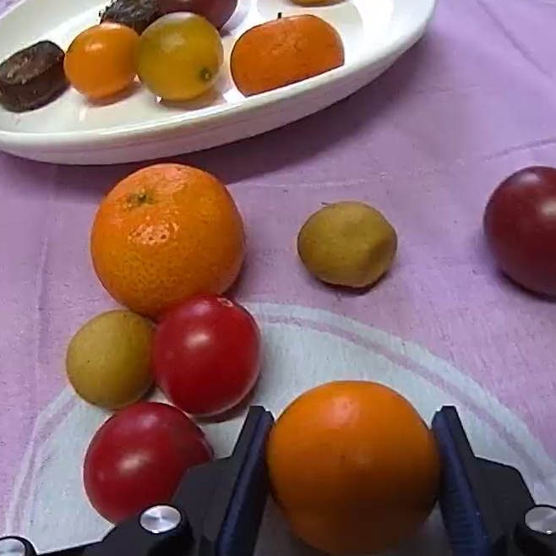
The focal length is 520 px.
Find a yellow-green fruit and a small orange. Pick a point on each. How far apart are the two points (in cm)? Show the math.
Yellow-green fruit: at (348, 246), depth ~ 14.5 cm
Small orange: at (355, 466), depth ~ 9.6 cm
Gap in the image plane ~ 4.6 cm
Depth gap = 14.5 - 9.6 = 4.9 cm
Total distance = sqrt(gap in the image plane**2 + depth gap**2) = sqrt(4.6**2 + 4.9**2) = 6.7 cm
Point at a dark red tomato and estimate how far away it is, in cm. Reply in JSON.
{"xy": [545, 231], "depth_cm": 14.0}
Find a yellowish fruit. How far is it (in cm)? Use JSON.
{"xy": [110, 357], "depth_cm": 12.3}
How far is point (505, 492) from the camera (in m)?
0.088
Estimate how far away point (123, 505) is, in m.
0.100
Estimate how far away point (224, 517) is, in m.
0.080
